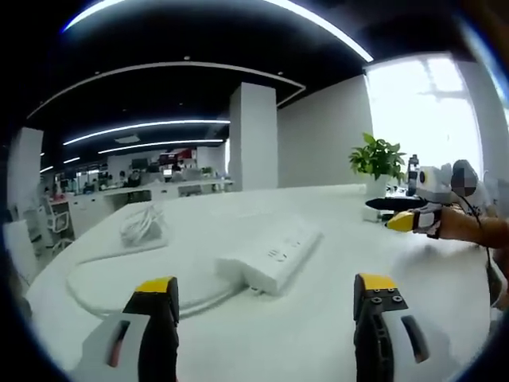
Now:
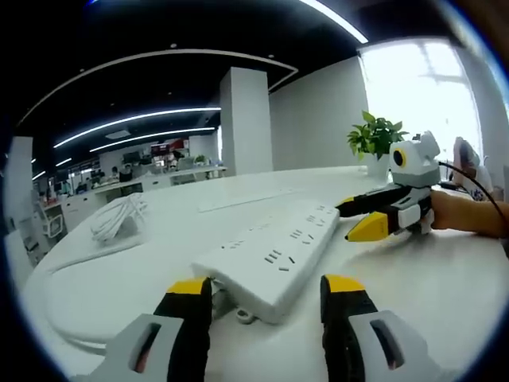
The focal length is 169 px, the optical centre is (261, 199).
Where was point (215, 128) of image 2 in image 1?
[223, 141]
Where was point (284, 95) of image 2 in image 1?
[291, 112]
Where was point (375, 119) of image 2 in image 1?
[375, 141]
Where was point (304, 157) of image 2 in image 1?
[308, 174]
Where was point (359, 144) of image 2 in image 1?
[359, 164]
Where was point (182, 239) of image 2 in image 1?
[203, 243]
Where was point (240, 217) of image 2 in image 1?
[249, 228]
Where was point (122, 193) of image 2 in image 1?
[129, 198]
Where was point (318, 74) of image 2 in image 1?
[325, 92]
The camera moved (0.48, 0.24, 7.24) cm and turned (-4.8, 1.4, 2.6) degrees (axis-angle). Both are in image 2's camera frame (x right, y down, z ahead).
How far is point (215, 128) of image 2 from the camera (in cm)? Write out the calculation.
Match in image 1: (223, 141)
Lens distortion: too large to triangulate
Depth ≈ 524.8 cm
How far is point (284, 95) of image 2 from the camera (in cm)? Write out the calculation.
Match in image 1: (291, 112)
Lens distortion: too large to triangulate
Depth ≈ 302.4 cm
